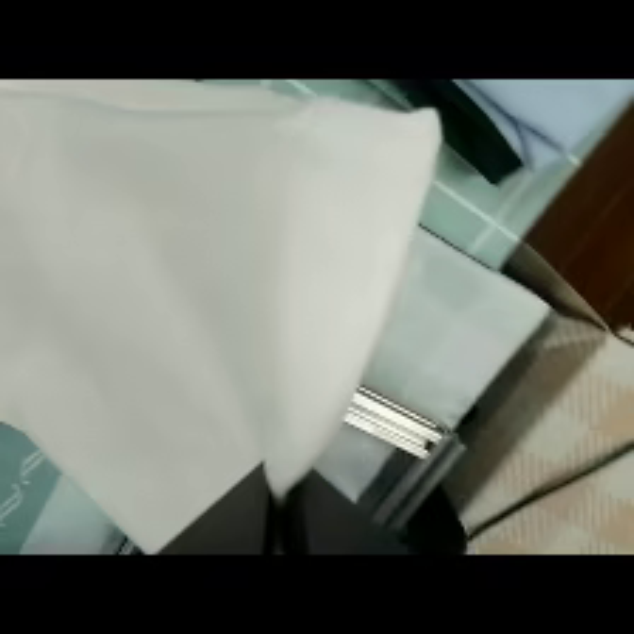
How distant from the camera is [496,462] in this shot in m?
0.62

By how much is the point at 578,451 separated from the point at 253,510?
55.1 centimetres

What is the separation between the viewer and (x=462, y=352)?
487mm

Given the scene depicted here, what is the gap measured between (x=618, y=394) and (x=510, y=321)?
0.19 metres

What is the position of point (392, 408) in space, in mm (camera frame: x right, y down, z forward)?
(90, 43, 498)

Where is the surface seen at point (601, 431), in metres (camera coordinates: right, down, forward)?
(0.306, 0.074, 0.611)

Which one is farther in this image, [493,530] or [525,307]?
[493,530]

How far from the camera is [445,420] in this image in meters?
0.51

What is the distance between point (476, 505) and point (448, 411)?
17.6cm

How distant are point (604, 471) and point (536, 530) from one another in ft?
0.29

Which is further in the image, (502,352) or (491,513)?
(491,513)

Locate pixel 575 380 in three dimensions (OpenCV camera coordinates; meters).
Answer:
(0.275, 0.025, 0.595)

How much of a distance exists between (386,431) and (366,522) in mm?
363

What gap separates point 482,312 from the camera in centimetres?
47.9

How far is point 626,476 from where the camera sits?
2.070 feet

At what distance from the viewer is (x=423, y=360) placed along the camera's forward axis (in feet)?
1.60

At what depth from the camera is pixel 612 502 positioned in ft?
2.10

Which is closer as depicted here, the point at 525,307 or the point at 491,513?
the point at 525,307

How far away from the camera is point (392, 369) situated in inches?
19.18

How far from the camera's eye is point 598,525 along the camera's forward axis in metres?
0.65

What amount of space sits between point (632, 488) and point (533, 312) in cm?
27.1
